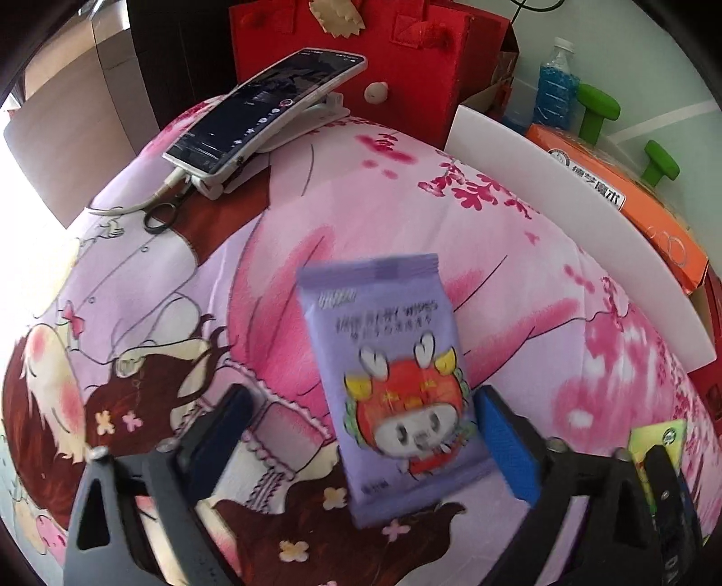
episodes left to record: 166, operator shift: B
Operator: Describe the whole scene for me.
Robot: A purple wipes packet with a red cartoon character sits between the dark gripper fingers, over a pink and lilac fabric printed with anime-style figures. Behind it are a phone with a cable plugged in, a red bag or box, and a white box next to an orange carton. A bottle of blue liquid and some green knobs are at the upper right.
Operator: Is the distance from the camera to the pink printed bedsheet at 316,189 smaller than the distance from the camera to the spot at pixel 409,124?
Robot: Yep.
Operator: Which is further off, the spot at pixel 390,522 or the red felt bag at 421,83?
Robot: The red felt bag at 421,83.
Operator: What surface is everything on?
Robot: A pink and lilac fabric printed with cartoon figures and blossoms.
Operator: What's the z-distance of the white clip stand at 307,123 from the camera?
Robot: 7.1 inches.
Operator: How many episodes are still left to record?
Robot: 166 episodes are left.
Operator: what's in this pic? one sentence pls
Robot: A wrist-camera view of a gripper around a purple cartoon wipes packet, with a plugged-in phone and several boxes in the background.
